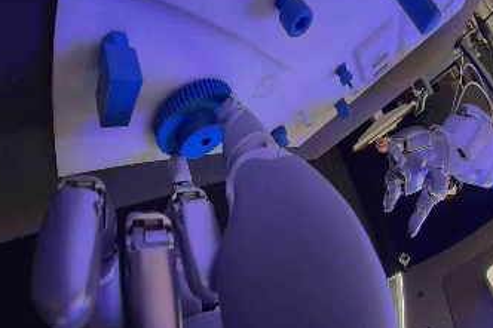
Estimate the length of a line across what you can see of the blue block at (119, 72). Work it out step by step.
Physical size ≈ 3.2 cm
Edge pixels: (119, 31), (119, 126)
Apparent size = 126 − 31 = 95 px
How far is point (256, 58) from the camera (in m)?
0.12
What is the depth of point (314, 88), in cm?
19.9
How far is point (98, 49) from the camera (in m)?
0.06
